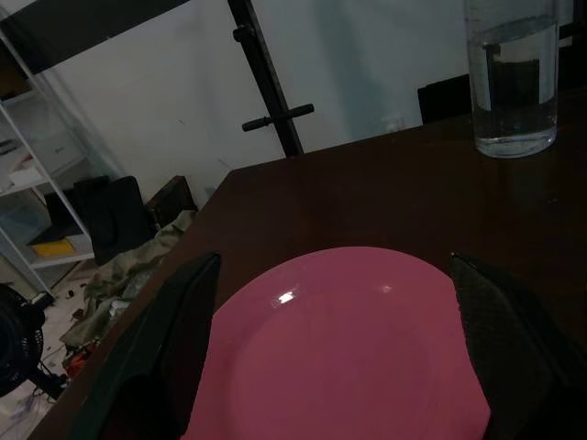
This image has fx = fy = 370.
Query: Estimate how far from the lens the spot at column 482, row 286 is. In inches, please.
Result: 3.5 inches
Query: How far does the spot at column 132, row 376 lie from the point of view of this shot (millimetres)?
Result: 60 millimetres
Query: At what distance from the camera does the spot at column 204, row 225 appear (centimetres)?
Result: 50.3 centimetres
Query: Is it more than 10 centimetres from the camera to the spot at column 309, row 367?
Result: Yes
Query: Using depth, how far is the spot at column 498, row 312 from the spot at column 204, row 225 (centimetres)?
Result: 45.2 centimetres
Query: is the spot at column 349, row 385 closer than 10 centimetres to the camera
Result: No
